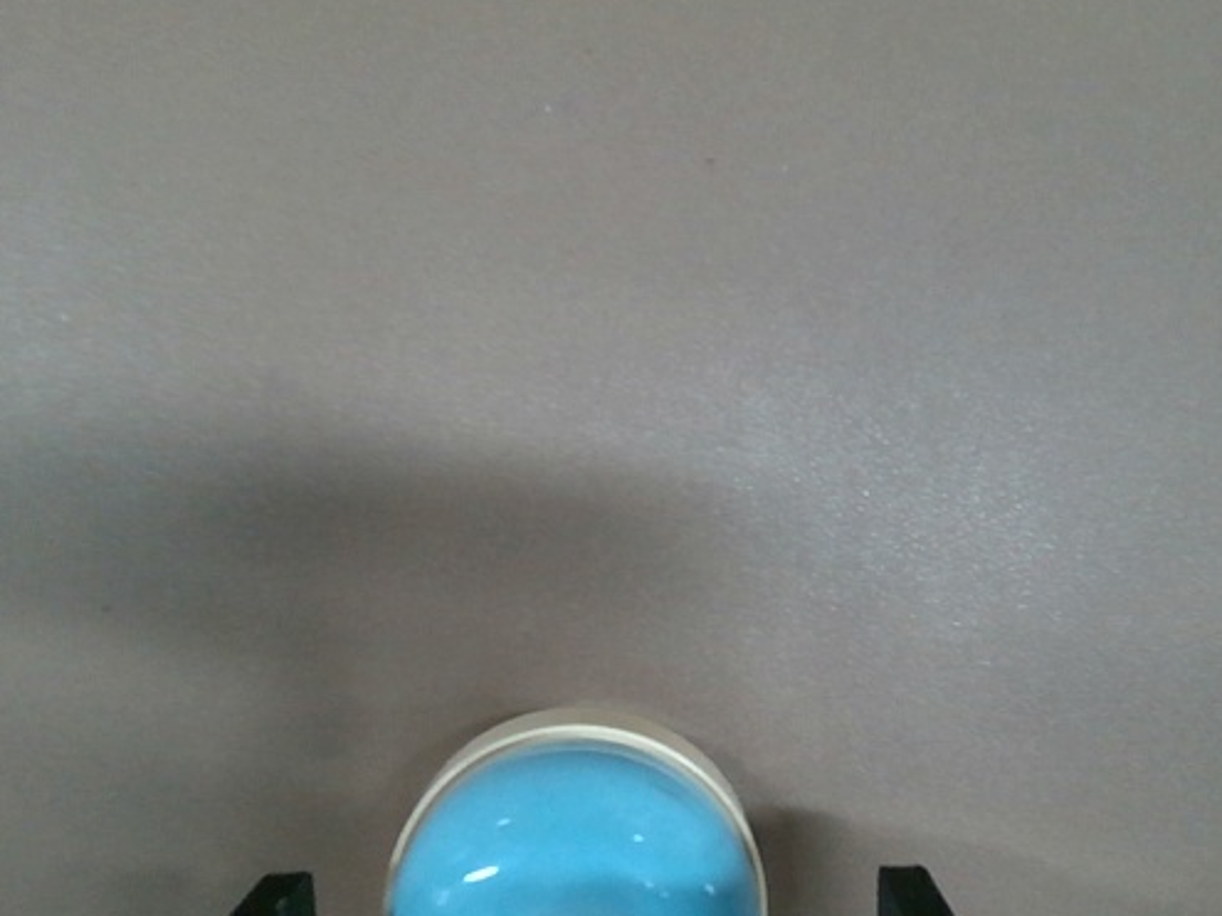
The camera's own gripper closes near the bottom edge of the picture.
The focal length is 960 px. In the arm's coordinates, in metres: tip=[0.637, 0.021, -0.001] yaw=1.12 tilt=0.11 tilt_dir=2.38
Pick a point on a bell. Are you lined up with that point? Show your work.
Bell: at (583, 872)
Where the gripper would land: (596, 887)
Gap right in the image ≈ -0.001 m
Gap up in the image ≈ 0.013 m
Image right, in the arm's axes = (cos(yaw), sin(yaw)) = (cos(1.12), sin(1.12)) = (0.436, 0.900)
Image up, in the arm's axes = (-sin(yaw), cos(yaw)) = (-0.900, 0.436)
Move = gap right × image right + gap up × image up = -0.001 × (0.436, 0.900) + 0.013 × (-0.900, 0.436) = (-0.012, 0.005) m
Goal = tip + move = (0.637, 0.021) + (-0.012, 0.005) = (0.625, 0.026) m
Length of the move = √((-0.012)² + 0.005²) = 0.013 m
Lined up (within 0.02 m)? 0.013 < 0.02, so yes
